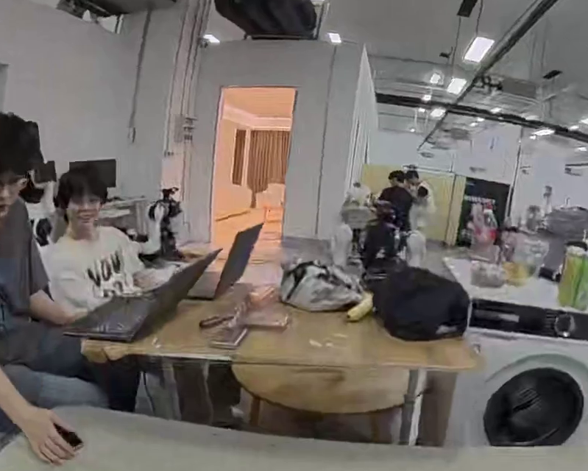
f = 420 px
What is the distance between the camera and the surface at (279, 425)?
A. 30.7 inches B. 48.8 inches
B. 48.8 inches

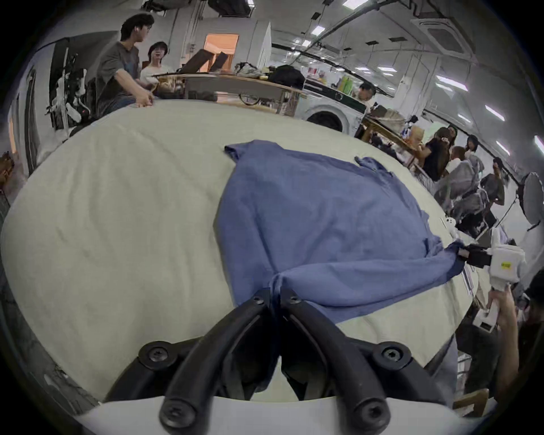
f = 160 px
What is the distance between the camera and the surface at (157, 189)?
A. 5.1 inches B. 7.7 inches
B. 7.7 inches

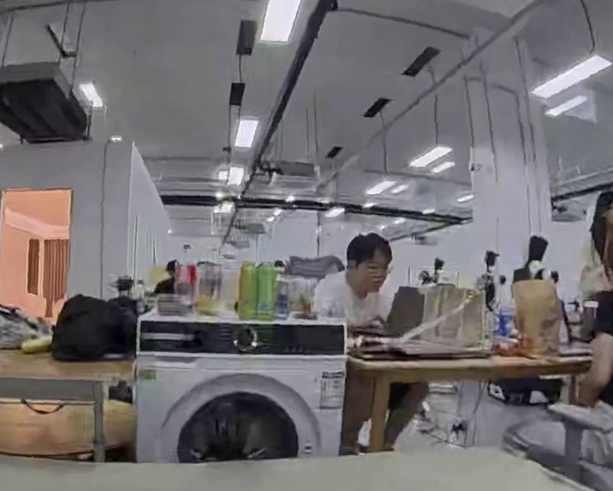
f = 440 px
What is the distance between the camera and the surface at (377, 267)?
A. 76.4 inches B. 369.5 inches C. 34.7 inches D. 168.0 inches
A. 76.4 inches

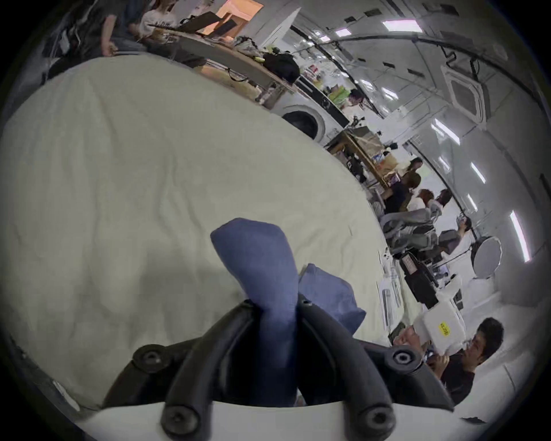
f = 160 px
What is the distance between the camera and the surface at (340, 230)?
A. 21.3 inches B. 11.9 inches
A. 21.3 inches

